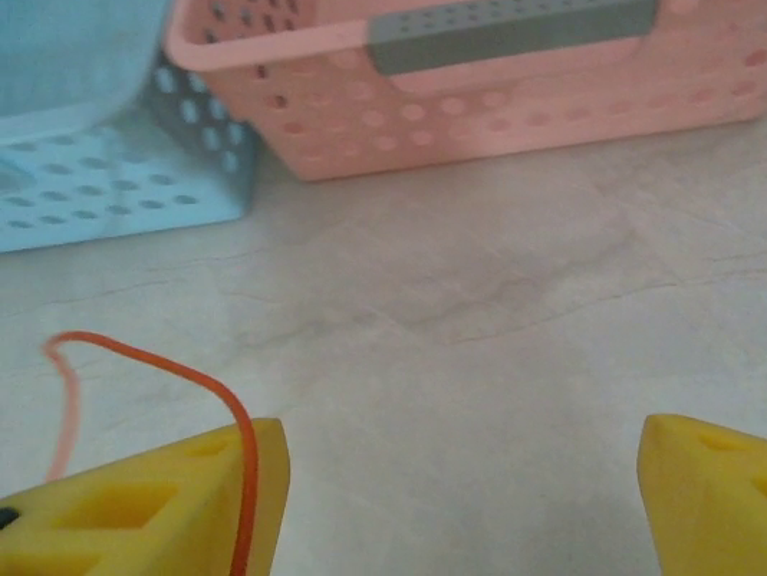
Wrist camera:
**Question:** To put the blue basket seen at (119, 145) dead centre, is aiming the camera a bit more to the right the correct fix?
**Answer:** no

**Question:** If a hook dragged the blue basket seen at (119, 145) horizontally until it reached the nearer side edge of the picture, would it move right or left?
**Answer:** left

